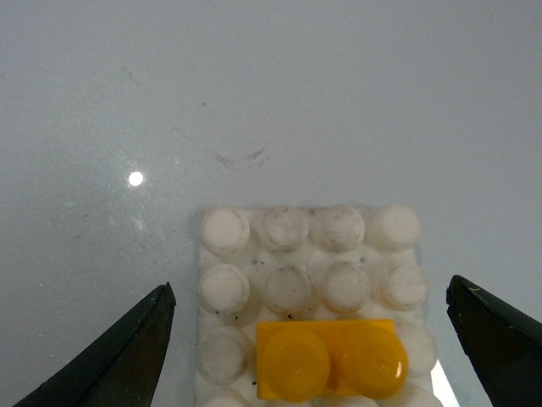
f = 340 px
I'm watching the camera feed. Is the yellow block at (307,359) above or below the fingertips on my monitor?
below
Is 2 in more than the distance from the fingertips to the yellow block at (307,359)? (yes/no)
yes
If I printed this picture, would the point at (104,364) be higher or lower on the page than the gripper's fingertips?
lower
